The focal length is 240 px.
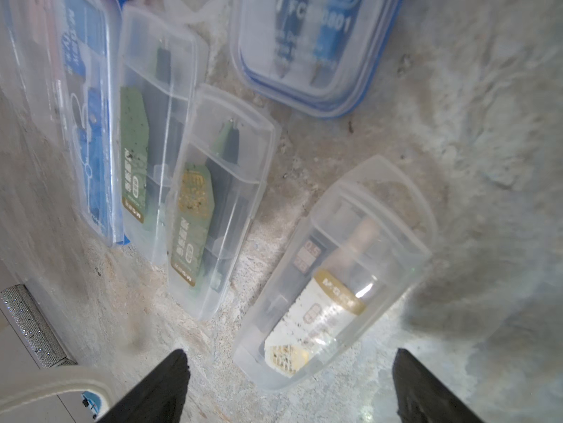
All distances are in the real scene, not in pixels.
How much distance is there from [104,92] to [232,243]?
0.108 meters

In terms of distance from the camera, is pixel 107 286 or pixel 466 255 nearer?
pixel 466 255

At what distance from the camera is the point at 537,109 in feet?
0.208

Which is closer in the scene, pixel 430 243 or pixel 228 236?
pixel 430 243

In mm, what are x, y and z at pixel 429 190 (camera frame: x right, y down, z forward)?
(52, -7, 82)

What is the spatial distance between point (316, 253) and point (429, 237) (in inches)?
1.77

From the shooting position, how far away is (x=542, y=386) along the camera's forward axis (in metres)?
0.081

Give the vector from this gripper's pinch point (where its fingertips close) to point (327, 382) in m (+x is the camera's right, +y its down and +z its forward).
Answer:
(0.025, 0.041, 0.045)

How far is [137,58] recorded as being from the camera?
0.391 ft

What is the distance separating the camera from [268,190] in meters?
0.119

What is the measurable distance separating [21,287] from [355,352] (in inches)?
30.76

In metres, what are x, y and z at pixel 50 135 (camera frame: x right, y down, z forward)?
(-0.209, -0.064, 0.223)

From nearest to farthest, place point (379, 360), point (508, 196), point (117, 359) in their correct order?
point (508, 196), point (379, 360), point (117, 359)

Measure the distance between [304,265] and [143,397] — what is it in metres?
0.070

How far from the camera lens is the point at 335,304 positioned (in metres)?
0.099

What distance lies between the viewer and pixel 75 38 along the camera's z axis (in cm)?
13.5

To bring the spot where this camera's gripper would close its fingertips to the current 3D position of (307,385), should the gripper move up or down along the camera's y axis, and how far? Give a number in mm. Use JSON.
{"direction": "down", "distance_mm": 50}

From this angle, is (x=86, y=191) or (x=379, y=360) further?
(x=86, y=191)

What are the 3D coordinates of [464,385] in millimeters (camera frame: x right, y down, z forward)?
(78, 69, 95)

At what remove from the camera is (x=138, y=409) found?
0.064 metres

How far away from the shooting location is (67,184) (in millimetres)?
239

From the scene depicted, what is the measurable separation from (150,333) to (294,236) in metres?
0.228

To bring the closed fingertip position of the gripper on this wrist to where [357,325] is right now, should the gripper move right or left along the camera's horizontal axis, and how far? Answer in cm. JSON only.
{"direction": "right", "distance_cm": 3.0}

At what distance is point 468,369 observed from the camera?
0.093 metres

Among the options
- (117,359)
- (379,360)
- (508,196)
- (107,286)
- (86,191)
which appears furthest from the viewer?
(117,359)

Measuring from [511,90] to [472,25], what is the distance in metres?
0.019

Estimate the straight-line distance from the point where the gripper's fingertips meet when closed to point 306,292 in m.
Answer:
0.025
